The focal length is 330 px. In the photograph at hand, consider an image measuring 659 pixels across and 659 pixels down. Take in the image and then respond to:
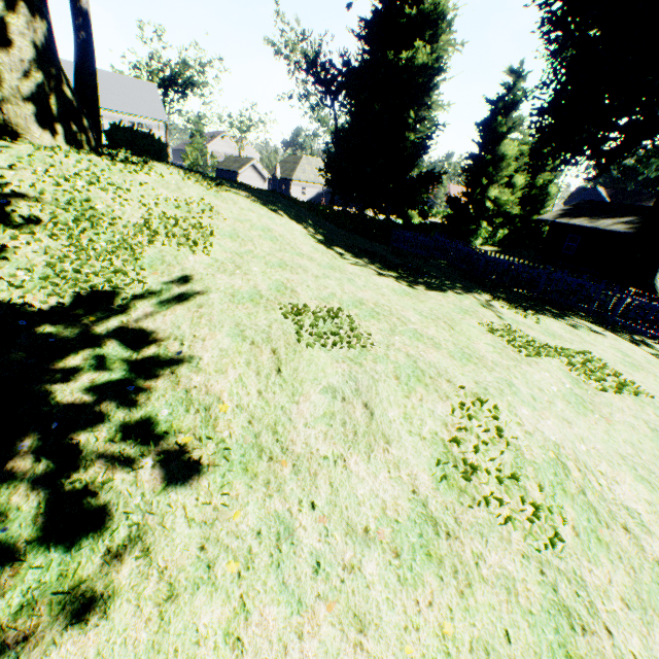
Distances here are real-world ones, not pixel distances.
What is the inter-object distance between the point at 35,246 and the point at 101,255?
1.02 m

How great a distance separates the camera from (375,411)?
4082 millimetres

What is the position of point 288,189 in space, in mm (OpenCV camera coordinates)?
(-7410, -25419, 60031)

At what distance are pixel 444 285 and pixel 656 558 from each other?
7.15m

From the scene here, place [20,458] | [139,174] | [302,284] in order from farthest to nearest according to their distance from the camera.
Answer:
[139,174], [302,284], [20,458]

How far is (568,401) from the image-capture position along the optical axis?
211 inches

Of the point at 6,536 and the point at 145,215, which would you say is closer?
the point at 6,536

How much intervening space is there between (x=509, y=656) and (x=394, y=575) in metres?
1.19

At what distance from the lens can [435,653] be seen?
8.95ft

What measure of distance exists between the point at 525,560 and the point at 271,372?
3423mm

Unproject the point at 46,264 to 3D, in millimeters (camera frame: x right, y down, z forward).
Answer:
(-4326, -1001, 5043)

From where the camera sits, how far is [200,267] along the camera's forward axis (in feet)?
20.1

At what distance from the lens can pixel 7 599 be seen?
2340 millimetres

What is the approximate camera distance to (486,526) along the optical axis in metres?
3.43

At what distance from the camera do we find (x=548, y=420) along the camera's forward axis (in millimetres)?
4703

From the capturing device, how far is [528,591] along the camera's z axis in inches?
127

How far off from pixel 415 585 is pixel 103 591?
8.35 feet

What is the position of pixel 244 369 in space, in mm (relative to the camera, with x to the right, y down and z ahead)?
(-1059, 494, 4109)

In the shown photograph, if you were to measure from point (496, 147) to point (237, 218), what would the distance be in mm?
34879

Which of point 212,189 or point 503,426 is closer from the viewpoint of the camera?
point 503,426

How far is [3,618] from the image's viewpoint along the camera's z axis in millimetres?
2277

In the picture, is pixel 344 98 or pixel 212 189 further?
pixel 344 98

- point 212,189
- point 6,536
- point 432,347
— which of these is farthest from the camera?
point 212,189
